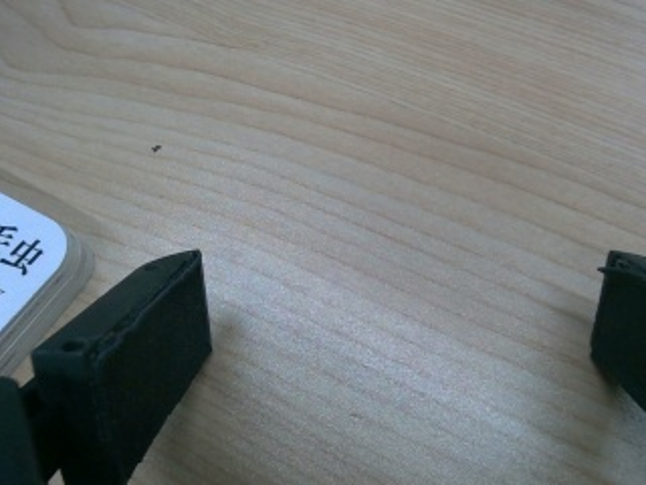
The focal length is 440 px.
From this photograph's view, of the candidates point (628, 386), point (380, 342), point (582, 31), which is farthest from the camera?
point (582, 31)

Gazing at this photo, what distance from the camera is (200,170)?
0.408 feet

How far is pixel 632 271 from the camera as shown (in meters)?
0.07

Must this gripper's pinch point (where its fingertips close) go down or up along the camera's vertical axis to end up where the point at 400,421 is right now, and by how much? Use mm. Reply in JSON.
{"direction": "down", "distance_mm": 31}

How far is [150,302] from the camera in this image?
69 mm

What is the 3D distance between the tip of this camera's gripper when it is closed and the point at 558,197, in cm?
4.7

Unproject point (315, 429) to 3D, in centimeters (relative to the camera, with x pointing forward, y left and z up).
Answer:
(9.1, 0.1, -3.9)

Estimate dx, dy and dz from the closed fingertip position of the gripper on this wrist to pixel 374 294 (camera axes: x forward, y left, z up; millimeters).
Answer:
(-8, 7, -6)

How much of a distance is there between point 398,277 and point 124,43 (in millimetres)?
122

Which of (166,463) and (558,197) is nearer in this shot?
(166,463)

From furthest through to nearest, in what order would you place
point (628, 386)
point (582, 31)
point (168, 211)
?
point (582, 31), point (168, 211), point (628, 386)

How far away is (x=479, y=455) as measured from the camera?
8.6 cm

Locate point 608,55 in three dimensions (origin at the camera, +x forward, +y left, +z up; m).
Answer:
(0.133, -0.093, 0.061)

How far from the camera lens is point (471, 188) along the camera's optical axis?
114 millimetres

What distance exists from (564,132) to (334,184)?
68 millimetres

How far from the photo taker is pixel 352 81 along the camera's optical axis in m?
0.14

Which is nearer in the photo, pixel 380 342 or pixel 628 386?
pixel 628 386

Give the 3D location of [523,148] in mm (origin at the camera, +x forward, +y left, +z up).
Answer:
(119, -57, 27)

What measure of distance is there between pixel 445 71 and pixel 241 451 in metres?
0.12

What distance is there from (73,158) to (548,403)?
0.14 m

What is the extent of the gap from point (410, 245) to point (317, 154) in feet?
0.12

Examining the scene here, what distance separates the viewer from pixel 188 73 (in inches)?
5.61

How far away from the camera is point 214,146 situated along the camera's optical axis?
128mm

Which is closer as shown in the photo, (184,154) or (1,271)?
(1,271)

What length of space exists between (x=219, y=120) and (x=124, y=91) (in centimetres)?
3.4

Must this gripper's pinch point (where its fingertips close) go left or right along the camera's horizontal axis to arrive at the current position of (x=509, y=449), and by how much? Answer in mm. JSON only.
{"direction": "right", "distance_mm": 19}

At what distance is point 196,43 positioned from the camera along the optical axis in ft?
0.49
